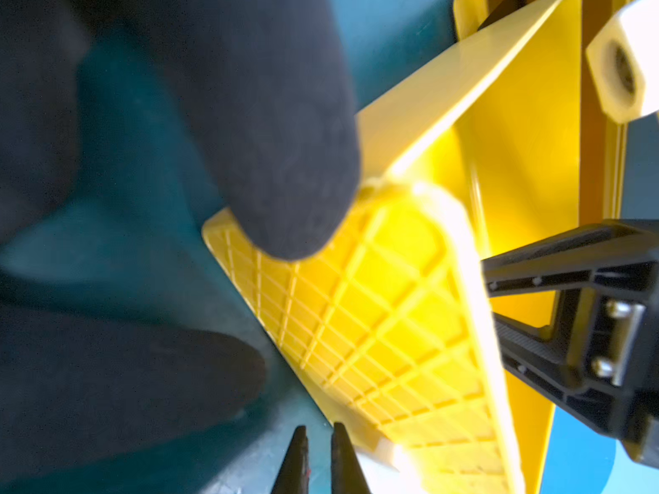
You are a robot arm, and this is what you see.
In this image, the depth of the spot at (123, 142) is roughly 6.3 centimeters.
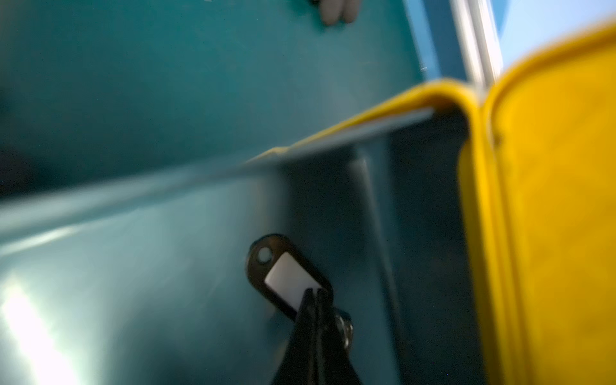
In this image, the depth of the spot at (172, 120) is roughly 14.4 centimeters.
